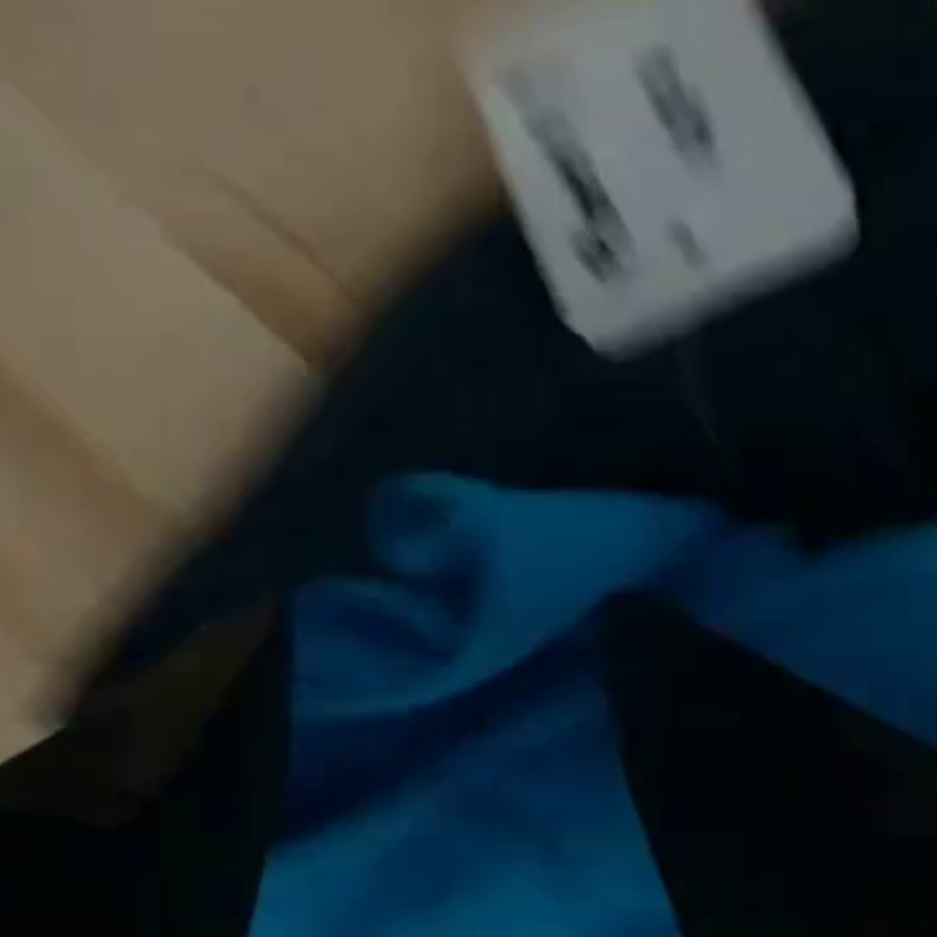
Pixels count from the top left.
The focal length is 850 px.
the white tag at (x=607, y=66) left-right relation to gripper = Right.
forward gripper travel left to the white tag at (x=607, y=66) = 4.2 centimeters.
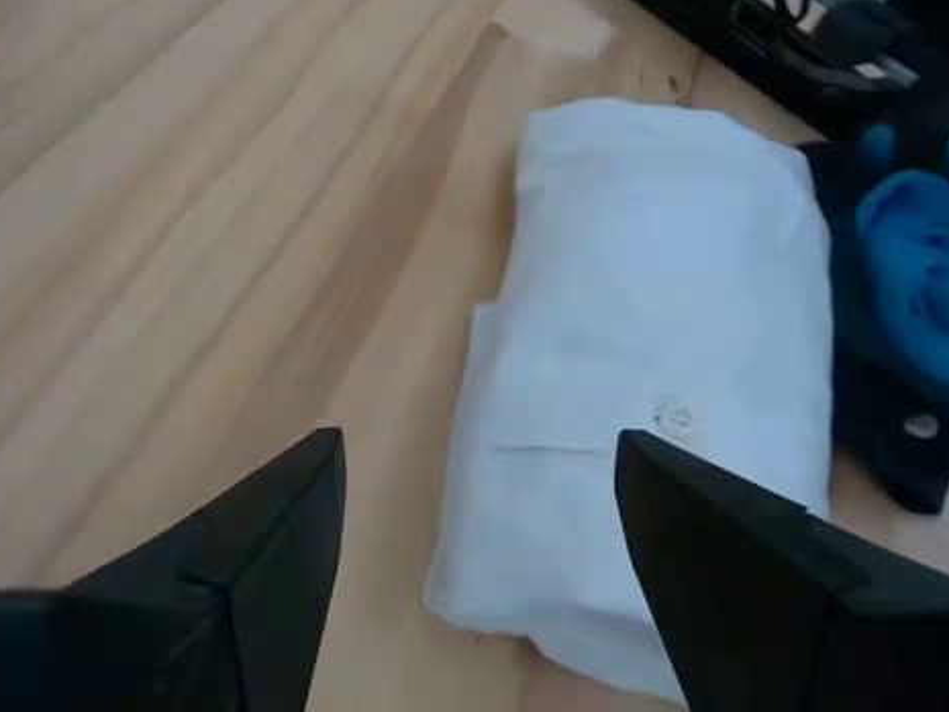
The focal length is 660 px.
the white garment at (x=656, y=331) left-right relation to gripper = Right.
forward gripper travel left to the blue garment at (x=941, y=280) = 21.4 centimeters.
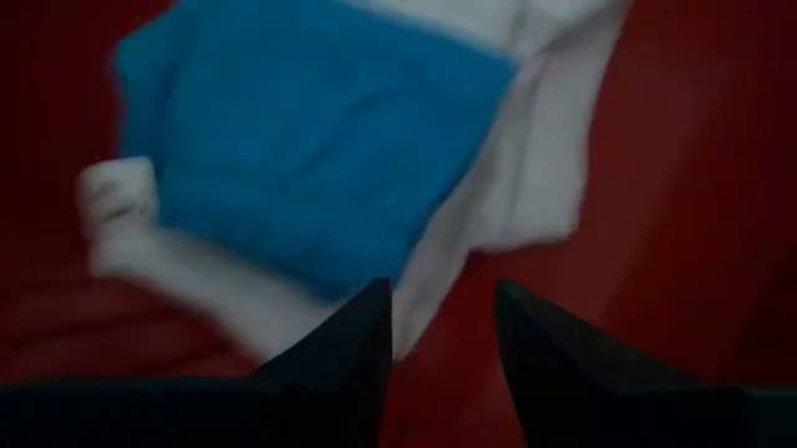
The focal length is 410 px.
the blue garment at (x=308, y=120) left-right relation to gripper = Left.
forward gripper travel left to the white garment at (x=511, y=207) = 13.3 centimeters.
